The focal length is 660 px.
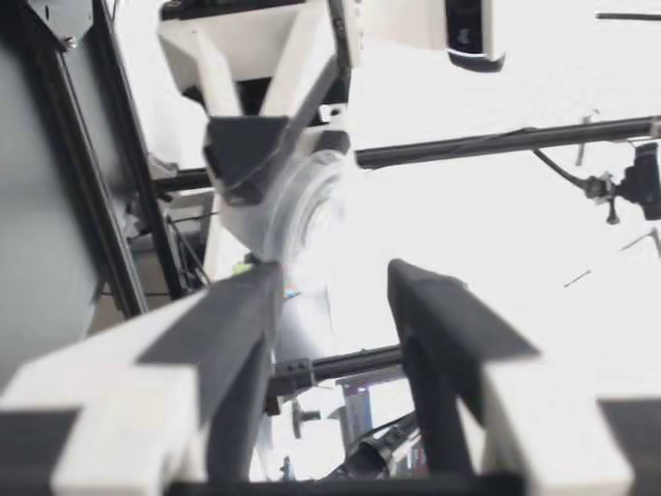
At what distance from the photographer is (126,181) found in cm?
72.2

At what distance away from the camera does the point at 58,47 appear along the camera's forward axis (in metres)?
0.518

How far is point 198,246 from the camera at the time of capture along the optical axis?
1247 mm

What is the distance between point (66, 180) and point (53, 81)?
8.2cm

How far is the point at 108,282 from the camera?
63.2cm

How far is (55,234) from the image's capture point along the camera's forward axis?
518mm

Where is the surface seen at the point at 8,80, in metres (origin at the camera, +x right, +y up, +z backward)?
(-0.246, 0.118, -0.472)

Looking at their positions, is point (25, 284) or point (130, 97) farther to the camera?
point (130, 97)

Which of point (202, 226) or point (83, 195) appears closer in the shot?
point (83, 195)

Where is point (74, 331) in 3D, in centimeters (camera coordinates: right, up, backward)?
(-22.3, -7.0, -53.3)

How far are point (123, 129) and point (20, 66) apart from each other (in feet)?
0.759

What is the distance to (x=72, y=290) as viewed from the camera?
1.773 ft

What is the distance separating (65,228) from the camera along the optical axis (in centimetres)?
54.1

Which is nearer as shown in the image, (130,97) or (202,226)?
(130,97)

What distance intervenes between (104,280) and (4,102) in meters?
0.205

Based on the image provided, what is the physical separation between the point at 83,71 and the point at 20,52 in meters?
0.133

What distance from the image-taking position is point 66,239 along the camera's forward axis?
54.1cm
